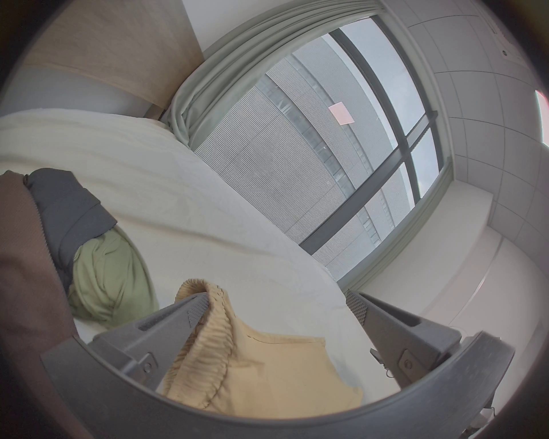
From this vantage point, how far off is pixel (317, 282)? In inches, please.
The depth is 33.2 in.

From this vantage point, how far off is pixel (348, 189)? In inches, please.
The depth is 52.1 in.

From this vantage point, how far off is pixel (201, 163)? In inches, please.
The depth is 31.5 in.

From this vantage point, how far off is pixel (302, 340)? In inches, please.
The depth is 12.4 in.

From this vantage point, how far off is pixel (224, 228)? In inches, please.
The depth is 18.2 in.

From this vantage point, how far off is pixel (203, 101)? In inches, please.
The depth is 25.9 in.

